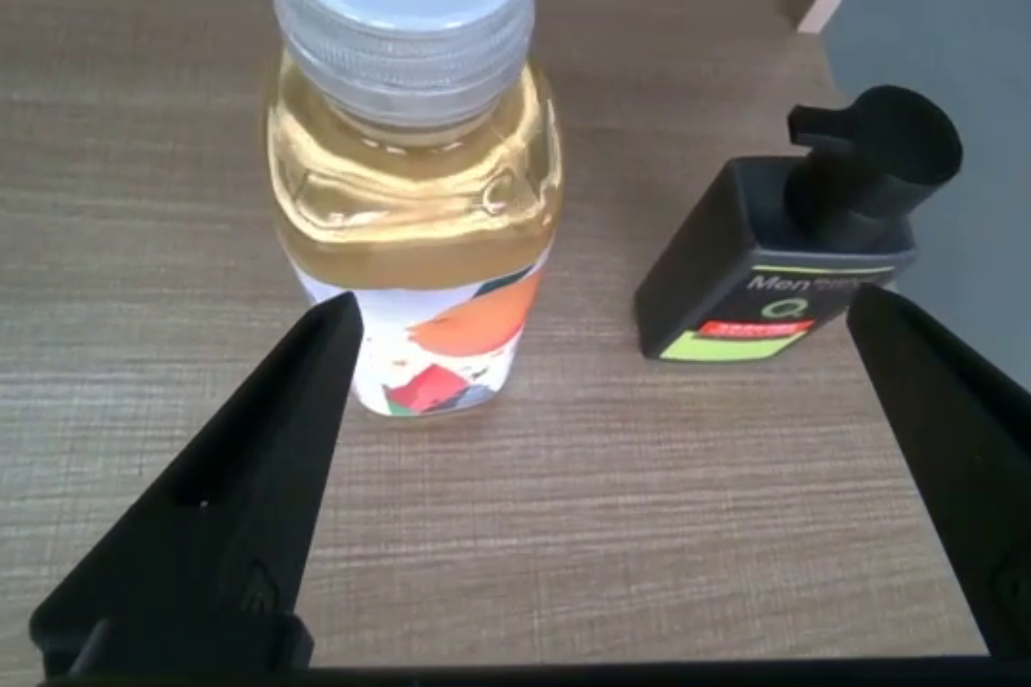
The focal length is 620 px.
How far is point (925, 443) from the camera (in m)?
0.10
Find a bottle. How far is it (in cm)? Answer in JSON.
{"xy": [795, 231], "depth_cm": 18.5}
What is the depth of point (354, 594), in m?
0.22
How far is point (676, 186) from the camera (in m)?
0.31
